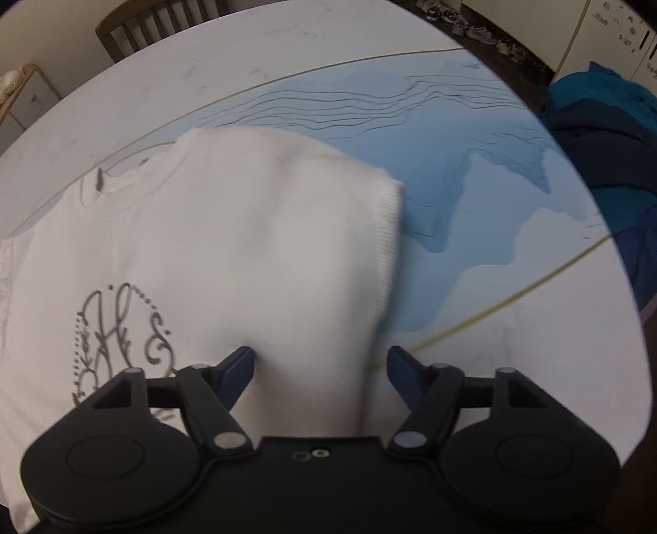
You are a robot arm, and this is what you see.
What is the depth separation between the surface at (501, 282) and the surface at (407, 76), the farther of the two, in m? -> about 0.080 metres
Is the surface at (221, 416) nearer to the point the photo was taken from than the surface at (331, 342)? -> yes
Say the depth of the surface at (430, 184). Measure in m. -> about 0.231 metres
